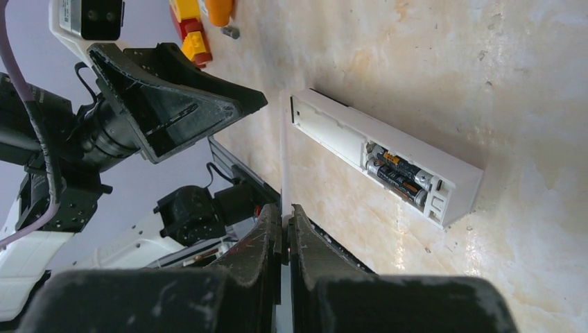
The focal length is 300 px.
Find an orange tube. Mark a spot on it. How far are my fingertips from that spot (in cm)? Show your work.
Where the fingertips would meet: at (286, 210), depth: about 14.9 cm
Orange tube: at (219, 20), depth: about 34.8 cm
Ahead = object depth - fingertip depth = 34.8 - 14.9 = 19.9 cm
Right of the fingertips: about -8.3 cm
Down from the fingertips: about -19.3 cm
Distance = sqrt(ahead^2 + right^2 + down^2) = sqrt(19.9^2 + (-8.3)^2 + (-19.3)^2) = 28.9 cm
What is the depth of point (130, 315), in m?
0.031
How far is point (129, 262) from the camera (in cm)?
44.4
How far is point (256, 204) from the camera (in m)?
0.501
